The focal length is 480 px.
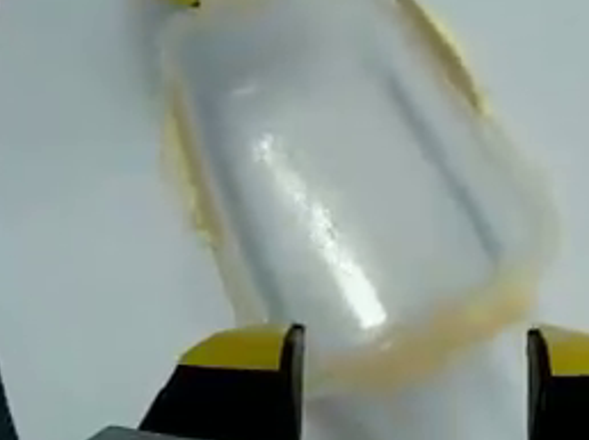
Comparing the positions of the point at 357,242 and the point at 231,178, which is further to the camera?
the point at 231,178

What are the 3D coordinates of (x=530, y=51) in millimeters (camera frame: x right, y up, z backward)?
(136, 96, -244)

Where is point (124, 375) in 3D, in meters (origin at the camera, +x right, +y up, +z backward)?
(-0.087, -0.079, -0.224)

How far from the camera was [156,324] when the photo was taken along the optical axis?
23.0 cm

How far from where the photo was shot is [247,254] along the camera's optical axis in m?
0.234

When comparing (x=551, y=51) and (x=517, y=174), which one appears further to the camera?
(x=551, y=51)

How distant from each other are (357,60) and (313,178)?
0.253 feet

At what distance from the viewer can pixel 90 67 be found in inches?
11.85

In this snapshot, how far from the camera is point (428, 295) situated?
0.210 metres

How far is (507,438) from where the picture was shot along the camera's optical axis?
0.593ft

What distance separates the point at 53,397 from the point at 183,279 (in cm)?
10.4

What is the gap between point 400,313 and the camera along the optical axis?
0.689 feet

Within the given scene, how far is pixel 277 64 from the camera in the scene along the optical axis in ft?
0.888

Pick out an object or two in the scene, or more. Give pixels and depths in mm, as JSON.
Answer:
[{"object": "container", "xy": [343, 178], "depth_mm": 238}, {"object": "yellow latch", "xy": [446, 46], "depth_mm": 254}]

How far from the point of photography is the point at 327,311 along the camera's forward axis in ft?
0.712

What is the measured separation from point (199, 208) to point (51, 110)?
140mm

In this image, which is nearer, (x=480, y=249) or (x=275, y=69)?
(x=480, y=249)

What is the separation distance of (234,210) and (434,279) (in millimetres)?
103
